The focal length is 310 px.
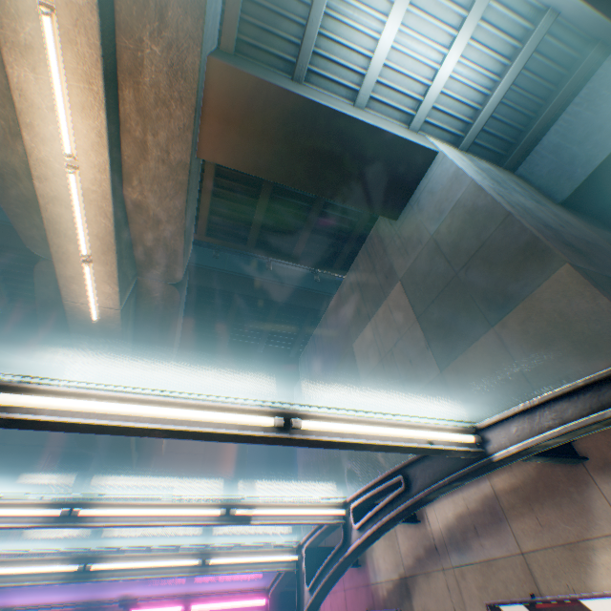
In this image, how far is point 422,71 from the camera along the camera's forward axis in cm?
808

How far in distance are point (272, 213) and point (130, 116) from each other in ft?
16.8

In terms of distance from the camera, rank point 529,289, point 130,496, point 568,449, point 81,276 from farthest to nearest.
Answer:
point 130,496
point 81,276
point 529,289
point 568,449

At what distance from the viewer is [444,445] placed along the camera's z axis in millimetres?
3332

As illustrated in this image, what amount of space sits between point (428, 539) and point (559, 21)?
1225cm

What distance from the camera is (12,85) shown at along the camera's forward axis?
208 inches

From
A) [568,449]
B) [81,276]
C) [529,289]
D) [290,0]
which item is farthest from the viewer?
[81,276]

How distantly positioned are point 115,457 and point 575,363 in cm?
2047

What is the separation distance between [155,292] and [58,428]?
912 centimetres

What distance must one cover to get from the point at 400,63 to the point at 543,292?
22.9 ft

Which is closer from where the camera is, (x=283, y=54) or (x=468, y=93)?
(x=283, y=54)

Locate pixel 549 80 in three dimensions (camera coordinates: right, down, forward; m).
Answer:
(6.74, -6.21, 8.44)

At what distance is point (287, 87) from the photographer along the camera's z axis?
6.95m

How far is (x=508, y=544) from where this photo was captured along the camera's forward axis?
4.54 m

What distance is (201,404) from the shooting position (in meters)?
2.66

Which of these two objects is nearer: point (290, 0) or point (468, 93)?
point (290, 0)

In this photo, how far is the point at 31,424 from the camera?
222 cm

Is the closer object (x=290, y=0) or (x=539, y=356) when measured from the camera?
(x=539, y=356)

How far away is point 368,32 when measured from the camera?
7359 millimetres

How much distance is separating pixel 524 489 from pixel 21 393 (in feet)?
20.1

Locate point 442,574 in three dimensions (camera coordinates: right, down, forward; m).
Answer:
(2.46, 4.82, 5.48)

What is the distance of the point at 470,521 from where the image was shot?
518cm

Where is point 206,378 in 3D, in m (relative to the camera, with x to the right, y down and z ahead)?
(-4.74, 3.50, 14.64)
